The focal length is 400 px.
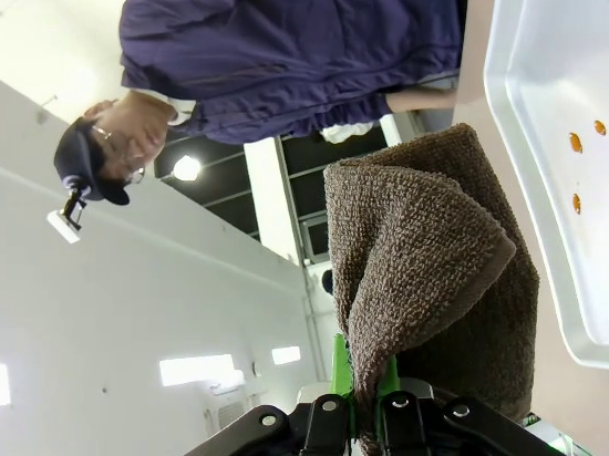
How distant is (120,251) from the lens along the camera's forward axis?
7.825 feet

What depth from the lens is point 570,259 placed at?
1.238 ft

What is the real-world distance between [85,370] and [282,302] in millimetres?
3606

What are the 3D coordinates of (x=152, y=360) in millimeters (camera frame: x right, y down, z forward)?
(-964, 841, 2352)

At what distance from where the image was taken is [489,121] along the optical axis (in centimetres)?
54.3

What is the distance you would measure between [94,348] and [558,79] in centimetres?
223.6

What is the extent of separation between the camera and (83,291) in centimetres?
196.4

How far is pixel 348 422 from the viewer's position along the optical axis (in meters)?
0.094

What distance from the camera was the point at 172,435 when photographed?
2262 millimetres

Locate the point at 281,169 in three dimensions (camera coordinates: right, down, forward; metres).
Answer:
(-0.378, -0.985, 6.773)

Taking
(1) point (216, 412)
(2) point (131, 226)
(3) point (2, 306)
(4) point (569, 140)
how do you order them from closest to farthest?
(4) point (569, 140)
(3) point (2, 306)
(2) point (131, 226)
(1) point (216, 412)

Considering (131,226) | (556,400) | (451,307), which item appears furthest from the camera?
(131,226)

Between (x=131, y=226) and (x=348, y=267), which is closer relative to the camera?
(x=348, y=267)

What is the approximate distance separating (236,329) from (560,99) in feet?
11.940

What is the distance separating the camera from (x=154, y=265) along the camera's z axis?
272.5cm

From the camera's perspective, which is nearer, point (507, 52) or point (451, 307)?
point (451, 307)

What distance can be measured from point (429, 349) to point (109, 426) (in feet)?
7.233

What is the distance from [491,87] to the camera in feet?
1.454

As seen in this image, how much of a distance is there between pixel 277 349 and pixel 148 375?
7.790 ft

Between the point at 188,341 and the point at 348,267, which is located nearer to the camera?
the point at 348,267

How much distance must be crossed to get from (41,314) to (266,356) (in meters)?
2.836

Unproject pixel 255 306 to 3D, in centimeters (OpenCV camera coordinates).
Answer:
(-53.0, 84.4, 429.6)

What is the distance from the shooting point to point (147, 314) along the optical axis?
2474mm
